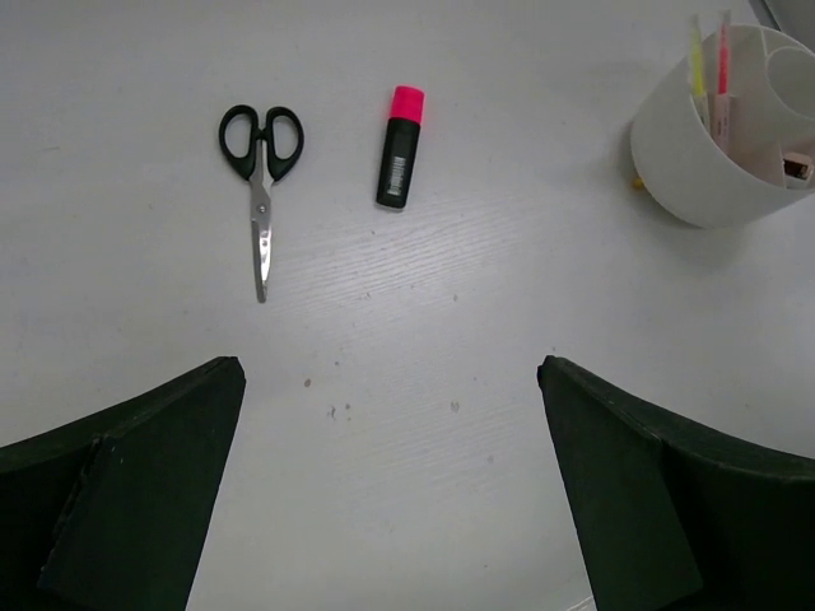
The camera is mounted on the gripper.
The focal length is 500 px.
Question: If a tool sits on the left side of the black-handled scissors @ x=247, y=168 in the camera's view and pushes it sideways, will the black-handled scissors @ x=247, y=168 move away from the gripper?
Answer: no

Question: Panning which way, right or left, would be sensible if you want the black-handled scissors @ x=247, y=168 centred in the shot?
Answer: left

